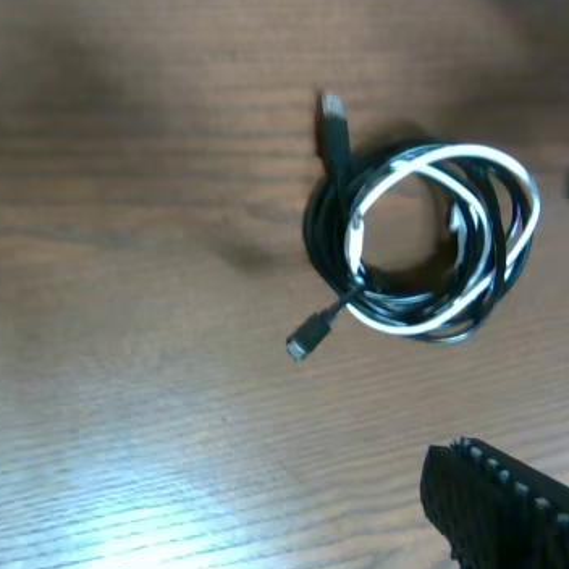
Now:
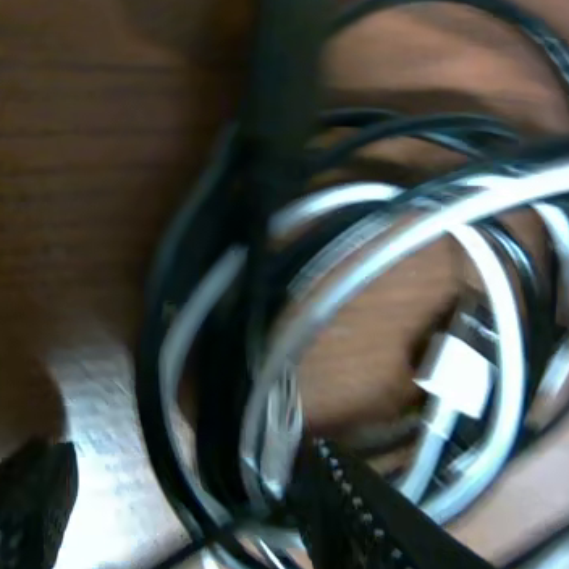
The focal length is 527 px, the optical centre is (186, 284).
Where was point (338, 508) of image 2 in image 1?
on the gripper
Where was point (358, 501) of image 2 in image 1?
on the gripper
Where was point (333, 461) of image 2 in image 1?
on the gripper
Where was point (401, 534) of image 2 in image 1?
on the gripper
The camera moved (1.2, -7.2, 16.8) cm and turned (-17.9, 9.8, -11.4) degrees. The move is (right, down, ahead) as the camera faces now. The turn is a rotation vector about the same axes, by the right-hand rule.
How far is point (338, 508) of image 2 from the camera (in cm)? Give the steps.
Match in image 1: it moves with the camera, so can't triangulate
Depth by eye ≈ 8.2 cm
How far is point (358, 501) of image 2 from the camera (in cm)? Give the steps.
Match in image 1: it moves with the camera, so can't triangulate
Depth by eye ≈ 7.4 cm
